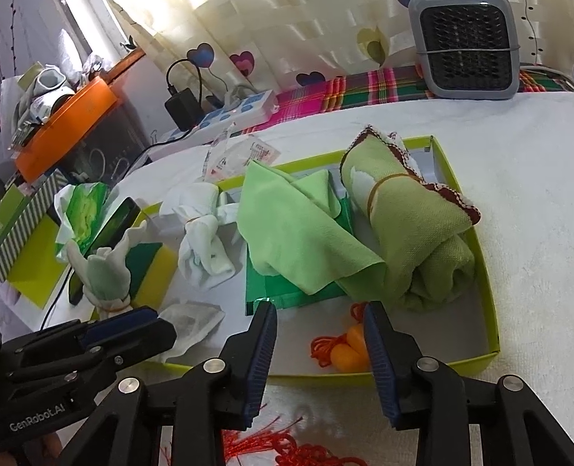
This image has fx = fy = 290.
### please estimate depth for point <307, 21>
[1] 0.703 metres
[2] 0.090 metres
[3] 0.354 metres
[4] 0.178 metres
3

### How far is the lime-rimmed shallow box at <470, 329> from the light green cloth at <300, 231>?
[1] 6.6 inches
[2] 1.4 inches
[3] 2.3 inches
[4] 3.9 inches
4

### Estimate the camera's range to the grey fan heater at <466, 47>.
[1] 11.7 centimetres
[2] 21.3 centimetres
2

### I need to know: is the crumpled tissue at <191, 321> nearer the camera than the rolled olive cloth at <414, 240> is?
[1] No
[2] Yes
1

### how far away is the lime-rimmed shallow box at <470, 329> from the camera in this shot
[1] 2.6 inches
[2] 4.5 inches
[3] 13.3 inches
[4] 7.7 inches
2

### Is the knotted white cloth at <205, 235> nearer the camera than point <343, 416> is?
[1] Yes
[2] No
2

